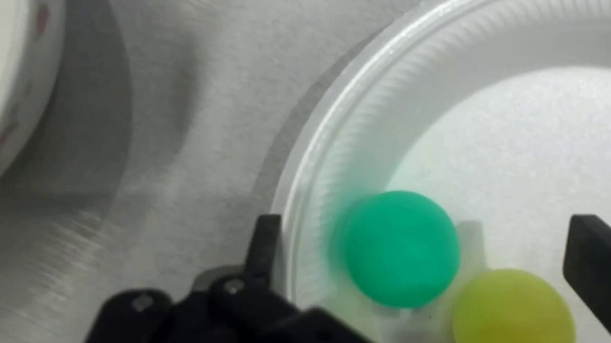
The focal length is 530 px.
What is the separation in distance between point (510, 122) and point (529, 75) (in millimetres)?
19

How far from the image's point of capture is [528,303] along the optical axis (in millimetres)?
183

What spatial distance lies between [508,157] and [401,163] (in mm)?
41

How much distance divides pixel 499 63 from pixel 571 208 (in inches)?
2.52

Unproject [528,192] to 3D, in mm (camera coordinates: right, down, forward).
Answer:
(87, 8, 203)

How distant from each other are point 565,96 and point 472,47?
0.04m

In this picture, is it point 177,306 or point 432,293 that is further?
point 432,293

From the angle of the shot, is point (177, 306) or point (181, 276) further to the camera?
point (181, 276)

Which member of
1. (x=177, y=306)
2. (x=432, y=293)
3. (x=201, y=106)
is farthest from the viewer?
(x=201, y=106)

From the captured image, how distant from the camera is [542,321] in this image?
7.07 inches

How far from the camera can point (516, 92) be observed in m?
0.20

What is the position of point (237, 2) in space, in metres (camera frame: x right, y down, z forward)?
(-0.026, -0.066, 0.205)

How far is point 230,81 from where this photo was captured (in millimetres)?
207

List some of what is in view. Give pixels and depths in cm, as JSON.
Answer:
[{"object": "green ball", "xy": [401, 249], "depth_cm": 18.0}, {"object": "yellow ball", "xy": [513, 310], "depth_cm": 18.3}]

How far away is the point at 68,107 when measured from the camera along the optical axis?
0.21 m

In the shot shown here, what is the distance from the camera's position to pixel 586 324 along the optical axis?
0.21 meters

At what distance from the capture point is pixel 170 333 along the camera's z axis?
10.9 cm

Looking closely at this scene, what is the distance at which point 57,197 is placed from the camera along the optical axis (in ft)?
0.70
